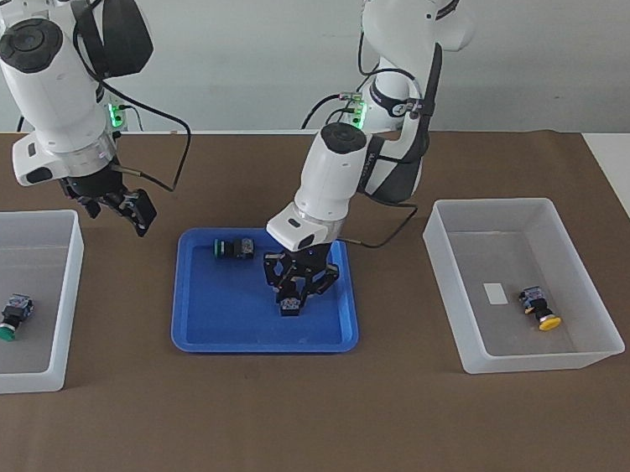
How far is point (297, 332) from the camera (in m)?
0.943
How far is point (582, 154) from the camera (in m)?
1.231
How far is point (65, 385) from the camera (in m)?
0.874
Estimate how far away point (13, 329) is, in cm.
91.3
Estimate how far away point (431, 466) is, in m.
0.813
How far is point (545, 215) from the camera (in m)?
1.024
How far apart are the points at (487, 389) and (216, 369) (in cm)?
47.0
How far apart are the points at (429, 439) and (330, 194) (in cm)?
43.7
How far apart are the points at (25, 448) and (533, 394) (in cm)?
85.2
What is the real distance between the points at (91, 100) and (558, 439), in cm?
88.7
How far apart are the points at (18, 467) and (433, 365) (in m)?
0.707
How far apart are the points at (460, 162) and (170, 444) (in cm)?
88.4
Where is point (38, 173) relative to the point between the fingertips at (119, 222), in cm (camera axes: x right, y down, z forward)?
-5.8, -5.8, -18.3
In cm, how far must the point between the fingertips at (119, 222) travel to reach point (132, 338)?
23.1
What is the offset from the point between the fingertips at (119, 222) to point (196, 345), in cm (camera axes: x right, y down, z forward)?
11.7, 21.5, 7.7
